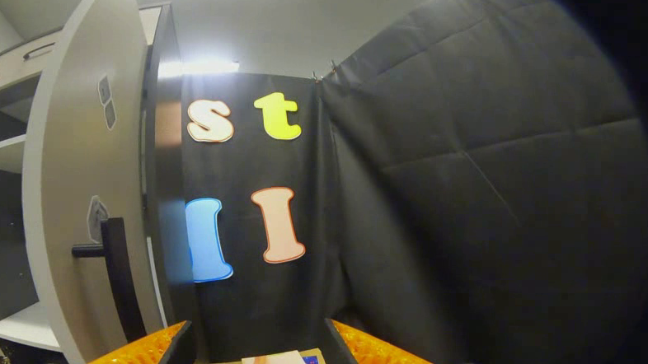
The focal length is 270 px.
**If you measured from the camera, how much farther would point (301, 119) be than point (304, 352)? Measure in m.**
0.406

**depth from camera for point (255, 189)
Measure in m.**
0.965

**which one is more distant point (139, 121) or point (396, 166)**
point (396, 166)

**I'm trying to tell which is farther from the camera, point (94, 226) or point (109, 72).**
point (109, 72)

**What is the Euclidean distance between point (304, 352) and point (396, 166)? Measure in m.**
0.841

